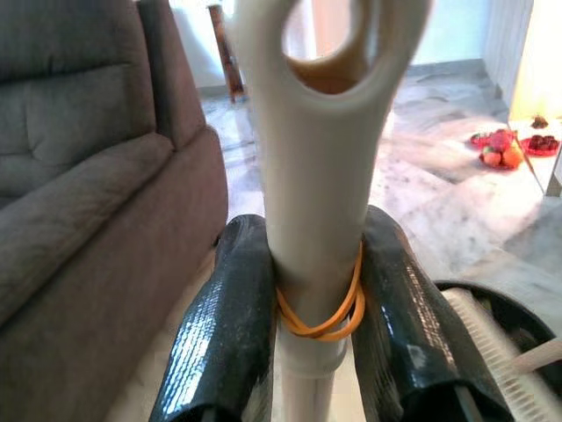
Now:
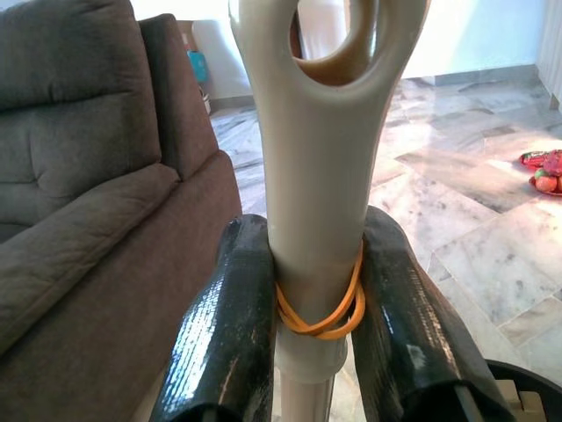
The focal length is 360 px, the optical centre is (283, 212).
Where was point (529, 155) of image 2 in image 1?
[478, 135]
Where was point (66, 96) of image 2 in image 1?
[66, 67]
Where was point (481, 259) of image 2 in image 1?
[441, 222]
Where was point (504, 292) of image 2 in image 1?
[460, 247]
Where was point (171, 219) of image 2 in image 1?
[170, 183]
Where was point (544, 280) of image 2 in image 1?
[492, 236]
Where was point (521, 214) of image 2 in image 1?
[472, 185]
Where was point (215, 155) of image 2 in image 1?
[204, 129]
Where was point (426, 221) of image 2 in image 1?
[393, 193]
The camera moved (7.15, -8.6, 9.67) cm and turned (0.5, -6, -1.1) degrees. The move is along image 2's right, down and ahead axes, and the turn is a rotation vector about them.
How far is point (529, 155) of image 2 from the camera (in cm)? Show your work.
In image 1: (478, 135)
Lens distortion: small
Corrected for the turn = (478, 135) rotated by (-0.5, 6, 1.1) degrees = (531, 138)
Disparity in y = 138 - 155 = -17 px
Pixels from centre = 138 - 212 = -74 px
Depth = (focal length · move down - pixels from centre · move ahead) / disparity = (360 · (-8.6) - (-74) · 9.67) / (-17) = (-3096 - (-715.58)) / (-17) = -2380.42 / (-17) = 140.0 cm
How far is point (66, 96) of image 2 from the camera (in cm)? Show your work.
In image 1: (66, 67)
Lens distortion: small
Corrected for the turn = (66, 67) rotated by (-0.5, 6, 1.1) degrees = (118, 75)
Disparity in x = 118 - 66 = 52 px
Pixels from centre = 118 - 283 = -165 px
Depth = (focal length · move right - pixels from centre · move ahead) / disparity = (360 · 7.15 - (-165) · 9.67) / 52 = (2574 - (-1595.55)) / 52 = 4169.55 / 52 = 80.2 cm
